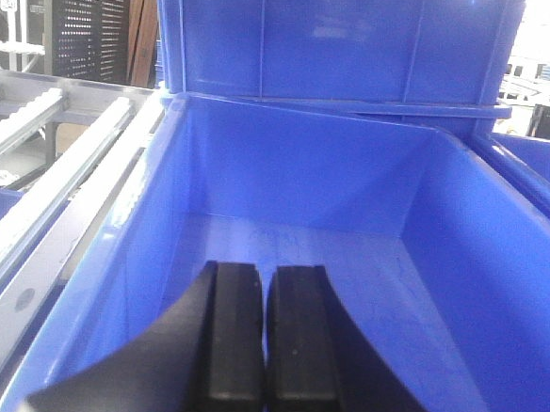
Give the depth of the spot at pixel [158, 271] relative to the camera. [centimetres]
44.6 centimetres
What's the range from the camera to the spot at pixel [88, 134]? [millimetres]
868 millimetres
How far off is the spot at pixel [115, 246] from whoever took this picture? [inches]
11.0 inches
